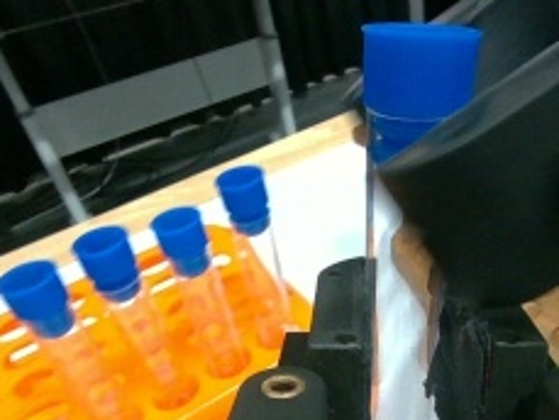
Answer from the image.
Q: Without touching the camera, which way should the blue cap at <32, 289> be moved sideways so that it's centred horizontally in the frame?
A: right
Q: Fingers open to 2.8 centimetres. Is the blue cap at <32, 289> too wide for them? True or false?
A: false
